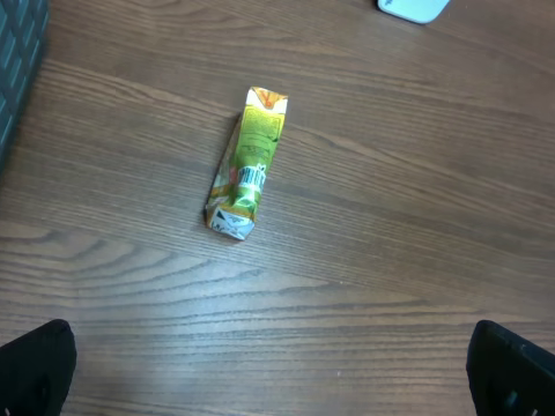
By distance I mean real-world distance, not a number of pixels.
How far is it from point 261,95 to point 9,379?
0.31 meters

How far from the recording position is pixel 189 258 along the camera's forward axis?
0.33m

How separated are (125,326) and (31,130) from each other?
7.56 inches

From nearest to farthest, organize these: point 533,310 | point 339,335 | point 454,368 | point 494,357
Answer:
point 494,357 → point 339,335 → point 454,368 → point 533,310

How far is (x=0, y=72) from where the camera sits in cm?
24.6

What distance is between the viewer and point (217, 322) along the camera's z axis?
325 millimetres

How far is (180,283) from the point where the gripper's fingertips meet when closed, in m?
0.24

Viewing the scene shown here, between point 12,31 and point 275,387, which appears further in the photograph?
point 275,387

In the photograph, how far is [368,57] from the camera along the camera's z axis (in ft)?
1.55

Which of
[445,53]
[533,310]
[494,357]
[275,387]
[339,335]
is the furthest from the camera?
[445,53]

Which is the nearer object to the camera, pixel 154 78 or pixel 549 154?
pixel 154 78

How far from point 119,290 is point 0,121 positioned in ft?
0.51

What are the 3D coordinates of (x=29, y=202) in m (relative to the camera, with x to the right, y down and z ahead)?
(-0.208, -0.004, 0.306)

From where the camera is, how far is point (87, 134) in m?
0.34

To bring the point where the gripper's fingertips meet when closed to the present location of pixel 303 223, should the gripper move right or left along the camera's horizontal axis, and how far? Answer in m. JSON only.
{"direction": "right", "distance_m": 0.030}

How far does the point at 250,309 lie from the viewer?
33.7 centimetres

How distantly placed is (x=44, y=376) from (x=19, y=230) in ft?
0.88

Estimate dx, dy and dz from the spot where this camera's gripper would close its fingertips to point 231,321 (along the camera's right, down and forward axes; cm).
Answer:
(-3.6, 6.6, 23.4)

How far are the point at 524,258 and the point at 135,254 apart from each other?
0.44m

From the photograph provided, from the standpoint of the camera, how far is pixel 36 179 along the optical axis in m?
0.31

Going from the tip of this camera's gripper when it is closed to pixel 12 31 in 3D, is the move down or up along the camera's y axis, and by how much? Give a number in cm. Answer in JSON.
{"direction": "up", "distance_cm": 15.6}

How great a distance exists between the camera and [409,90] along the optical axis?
477 mm

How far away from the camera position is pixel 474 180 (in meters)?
0.46

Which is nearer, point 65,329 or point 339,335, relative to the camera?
point 65,329

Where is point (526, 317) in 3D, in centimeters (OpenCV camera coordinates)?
(28.0, 12.3, 42.8)

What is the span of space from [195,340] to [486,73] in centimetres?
51.8

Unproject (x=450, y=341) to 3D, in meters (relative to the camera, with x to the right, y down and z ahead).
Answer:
(0.178, 0.138, 0.391)
